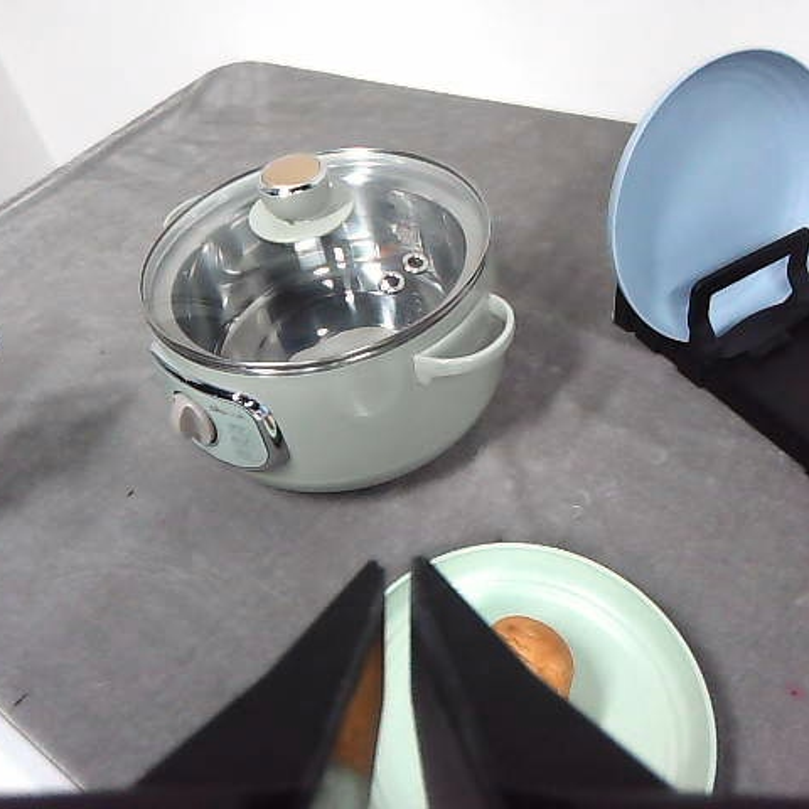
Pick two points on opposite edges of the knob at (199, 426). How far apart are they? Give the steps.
Actual size ≈ 3.4 cm
Endpoints: (172, 408), (217, 439)
Apparent size = sqrt((217 - 172)^2 + (439 - 408)^2) = 55 px
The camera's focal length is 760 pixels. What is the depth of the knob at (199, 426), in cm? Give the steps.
Distance = focal length * actual size / apparent size = 760 * 3.4 / 55 = 47.0 cm
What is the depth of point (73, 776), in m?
0.434
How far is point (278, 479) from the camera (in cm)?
51.0
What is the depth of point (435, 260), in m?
0.557
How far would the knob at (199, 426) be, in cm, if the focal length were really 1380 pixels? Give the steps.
Distance = focal length * actual size / apparent size = 1380 * 3.4 / 55 = 85.3 cm
